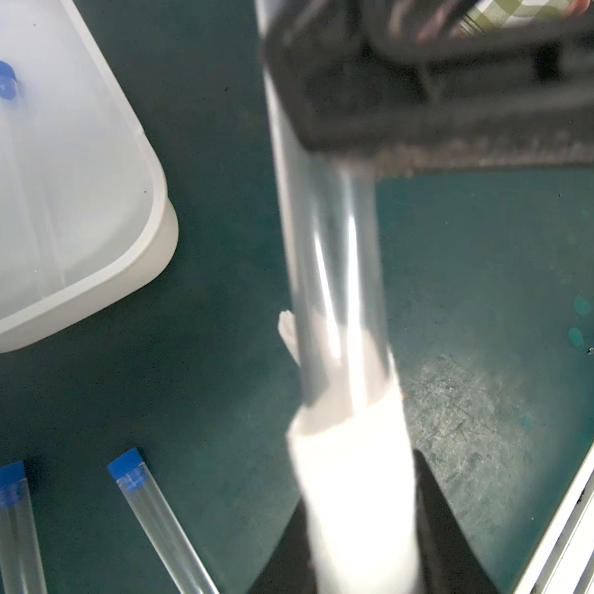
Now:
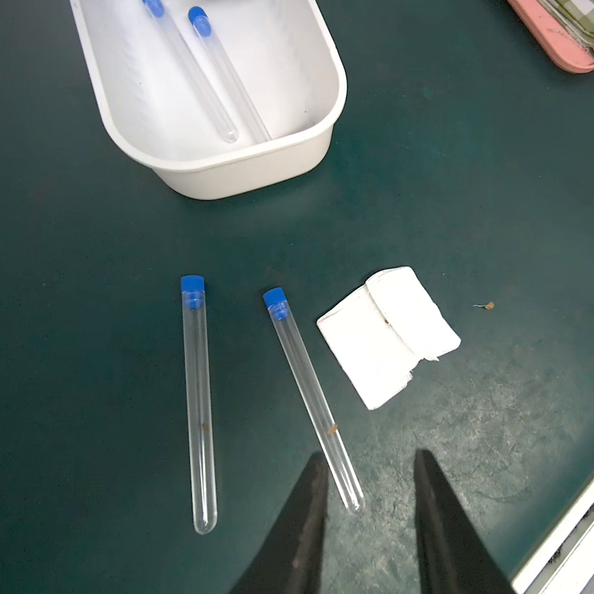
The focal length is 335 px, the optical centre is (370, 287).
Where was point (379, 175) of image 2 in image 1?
[252, 261]
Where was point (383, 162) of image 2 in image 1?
[255, 242]
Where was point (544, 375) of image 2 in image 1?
[469, 463]
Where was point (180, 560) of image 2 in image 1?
out of view
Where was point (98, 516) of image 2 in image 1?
out of view
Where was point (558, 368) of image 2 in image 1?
[483, 450]
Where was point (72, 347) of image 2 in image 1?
out of view
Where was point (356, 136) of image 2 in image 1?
[216, 213]
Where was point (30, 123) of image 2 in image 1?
out of view
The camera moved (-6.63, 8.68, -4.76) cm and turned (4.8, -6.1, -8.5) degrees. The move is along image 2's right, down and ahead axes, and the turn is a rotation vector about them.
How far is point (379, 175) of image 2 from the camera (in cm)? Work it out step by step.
Match in image 1: (252, 261)
Lens distortion: small, but non-square pixels can throw off triangulation
Estimated depth: about 30.3 cm
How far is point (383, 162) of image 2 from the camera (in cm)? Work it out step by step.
Match in image 1: (255, 242)
Lens distortion: small, but non-square pixels can throw off triangulation
Estimated depth: about 30.7 cm
